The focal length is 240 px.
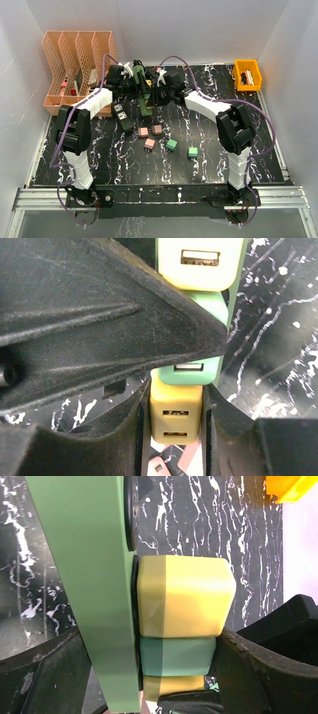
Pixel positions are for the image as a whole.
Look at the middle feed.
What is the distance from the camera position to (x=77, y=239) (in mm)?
63

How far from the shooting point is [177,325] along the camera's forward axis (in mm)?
81

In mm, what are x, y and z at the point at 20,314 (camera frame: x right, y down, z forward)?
(-38, -12, 73)

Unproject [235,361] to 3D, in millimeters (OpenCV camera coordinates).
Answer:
(75, 4, 227)

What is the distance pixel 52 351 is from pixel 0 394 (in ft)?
0.062

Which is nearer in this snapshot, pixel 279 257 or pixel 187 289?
pixel 187 289

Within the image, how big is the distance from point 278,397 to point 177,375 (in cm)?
14.6

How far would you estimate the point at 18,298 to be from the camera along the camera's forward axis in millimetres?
71

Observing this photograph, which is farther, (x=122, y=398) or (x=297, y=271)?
(x=122, y=398)

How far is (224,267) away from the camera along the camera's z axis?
77mm

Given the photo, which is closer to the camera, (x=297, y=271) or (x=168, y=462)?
(x=297, y=271)

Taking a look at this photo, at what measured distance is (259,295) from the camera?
0.690ft

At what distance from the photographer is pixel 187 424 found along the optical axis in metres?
0.120

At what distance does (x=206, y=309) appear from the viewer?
0.085 meters

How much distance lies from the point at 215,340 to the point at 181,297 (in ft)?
0.070

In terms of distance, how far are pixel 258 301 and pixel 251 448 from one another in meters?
0.198

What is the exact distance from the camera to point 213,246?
0.074 metres

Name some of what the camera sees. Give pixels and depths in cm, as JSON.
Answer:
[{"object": "yellow plug", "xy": [176, 435], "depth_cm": 12.6}]
